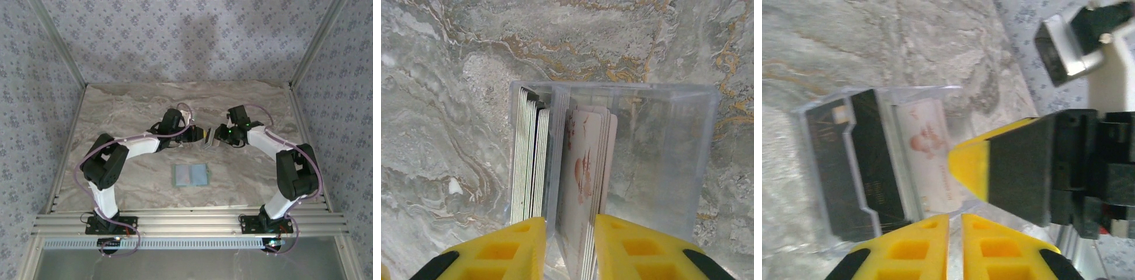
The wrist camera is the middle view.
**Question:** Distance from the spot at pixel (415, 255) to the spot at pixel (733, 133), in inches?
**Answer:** 13.9 in

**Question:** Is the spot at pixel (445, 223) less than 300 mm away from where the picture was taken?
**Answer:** Yep

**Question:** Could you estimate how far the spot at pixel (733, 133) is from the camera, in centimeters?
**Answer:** 12.0 cm

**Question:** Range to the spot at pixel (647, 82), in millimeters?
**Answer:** 138 mm

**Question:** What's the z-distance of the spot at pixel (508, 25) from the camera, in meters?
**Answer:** 0.183 m

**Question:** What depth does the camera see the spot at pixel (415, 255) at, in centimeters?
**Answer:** 28.1 cm

